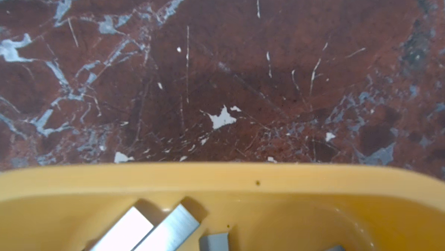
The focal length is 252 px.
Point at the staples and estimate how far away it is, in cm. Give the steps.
Pixel: (167, 236)
Edge pixels: (156, 227), (176, 249)
Span in the image = sqrt((176 - 156)^2 + (249 - 227)^2) = 30 px
True span ≈ 1.2 cm
Depth = focal length * true span / span in the image = 252 * 1.2 / 30 = 10.1 cm
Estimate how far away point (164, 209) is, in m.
0.111
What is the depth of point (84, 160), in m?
0.118
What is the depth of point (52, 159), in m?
0.117
